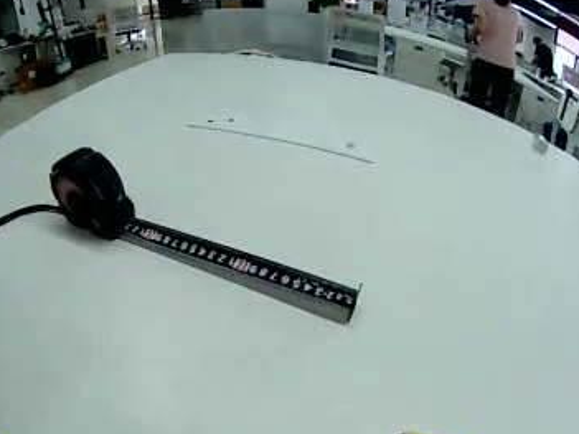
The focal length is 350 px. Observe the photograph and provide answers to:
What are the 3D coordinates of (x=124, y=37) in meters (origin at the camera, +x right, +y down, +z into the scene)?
(-2.435, -3.091, 4.746)

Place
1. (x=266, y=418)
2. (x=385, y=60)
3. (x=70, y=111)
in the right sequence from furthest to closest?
(x=385, y=60) → (x=70, y=111) → (x=266, y=418)

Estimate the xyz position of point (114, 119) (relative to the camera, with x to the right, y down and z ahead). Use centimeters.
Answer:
(-31.8, -19.8, 59.0)

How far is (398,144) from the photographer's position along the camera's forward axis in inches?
22.81

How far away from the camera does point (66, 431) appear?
6.56 inches

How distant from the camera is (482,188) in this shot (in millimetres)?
508

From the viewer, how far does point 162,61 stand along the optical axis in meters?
0.991

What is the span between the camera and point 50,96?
3.183m

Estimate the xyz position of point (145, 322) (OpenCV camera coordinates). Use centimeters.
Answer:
(-11.3, 8.3, 25.1)

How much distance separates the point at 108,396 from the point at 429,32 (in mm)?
5259

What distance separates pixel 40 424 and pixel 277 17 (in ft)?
4.172

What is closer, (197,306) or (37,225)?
(197,306)

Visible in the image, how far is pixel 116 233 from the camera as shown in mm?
319

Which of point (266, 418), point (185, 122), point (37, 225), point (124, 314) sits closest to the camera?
point (266, 418)

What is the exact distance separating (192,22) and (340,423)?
21.704 feet

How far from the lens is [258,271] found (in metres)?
0.294

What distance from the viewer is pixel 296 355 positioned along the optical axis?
0.809 feet

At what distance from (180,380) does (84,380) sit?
7.4 cm

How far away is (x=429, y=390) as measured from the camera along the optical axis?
0.768 feet

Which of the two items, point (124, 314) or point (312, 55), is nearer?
point (124, 314)

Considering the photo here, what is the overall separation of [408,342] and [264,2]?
5258 millimetres

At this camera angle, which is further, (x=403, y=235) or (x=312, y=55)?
(x=312, y=55)

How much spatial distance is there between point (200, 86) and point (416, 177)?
0.519 m
